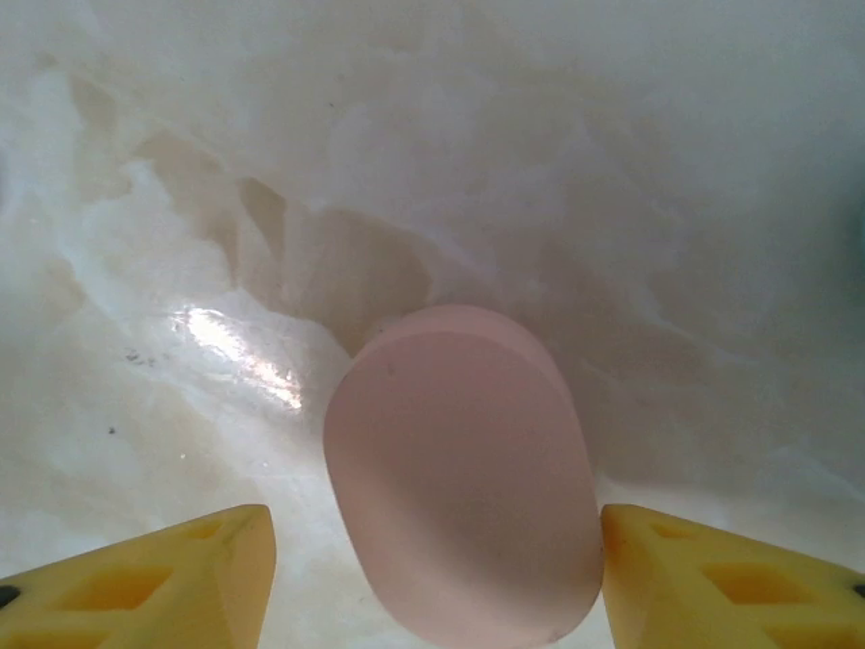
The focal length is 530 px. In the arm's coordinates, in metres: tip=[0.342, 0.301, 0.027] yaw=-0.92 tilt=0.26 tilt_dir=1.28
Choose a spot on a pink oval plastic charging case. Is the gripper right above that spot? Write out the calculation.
Pink oval plastic charging case: at (454, 449)
Where the gripper would land: (436, 531)
Offset right in the picture ≈ 0.004 m
Offset up in the picture ≈ 0.021 m
Picture right, in the arm's axes = (cos(yaw), sin(yaw)) = (cos(-0.92), sin(-0.92)) = (0.606, -0.796)
Picture up, in the arm's axes = (-sin(yaw), cos(yaw)) = (0.796, 0.606)
Move = offset right * picture right + offset up * picture up = 0.004 * (0.606, -0.796) + 0.021 * (0.796, 0.606) = (0.019, 0.010) m
Target = tip + move = (0.342, 0.301) + (0.019, 0.010) = (0.361, 0.311) m
Distance to move = sqrt(0.019^2 + 0.010^2) = 0.021 m
Lined up (within 0.02 m)? 0.021 >= 0.02, so no
